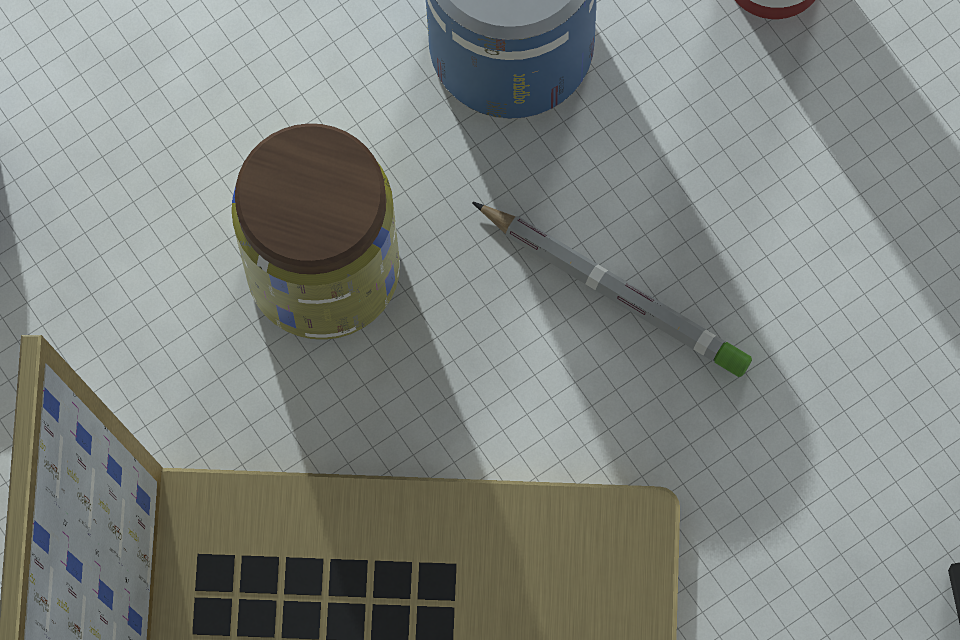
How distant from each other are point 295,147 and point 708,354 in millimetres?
211

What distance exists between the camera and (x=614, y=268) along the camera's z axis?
1.672 m

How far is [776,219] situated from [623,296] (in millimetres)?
79

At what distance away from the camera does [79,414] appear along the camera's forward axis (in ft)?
4.911

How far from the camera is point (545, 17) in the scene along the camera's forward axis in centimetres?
158.8

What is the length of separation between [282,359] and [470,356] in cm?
8.2

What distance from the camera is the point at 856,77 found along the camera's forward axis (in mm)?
1695

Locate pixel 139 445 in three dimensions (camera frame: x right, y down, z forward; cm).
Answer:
(-14.3, 5.3, 159.8)

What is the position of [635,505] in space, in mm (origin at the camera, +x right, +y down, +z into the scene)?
(67, 80, 1630)

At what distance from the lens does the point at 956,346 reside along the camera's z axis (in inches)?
65.37

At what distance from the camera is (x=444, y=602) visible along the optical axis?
5.313 feet

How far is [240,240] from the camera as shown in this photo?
1584mm

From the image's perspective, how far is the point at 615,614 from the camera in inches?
63.67

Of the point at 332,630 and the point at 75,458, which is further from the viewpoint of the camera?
the point at 332,630

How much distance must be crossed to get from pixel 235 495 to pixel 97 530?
119 millimetres

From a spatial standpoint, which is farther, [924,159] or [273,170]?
[924,159]

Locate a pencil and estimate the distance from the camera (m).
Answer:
(619,291), 1.659 m
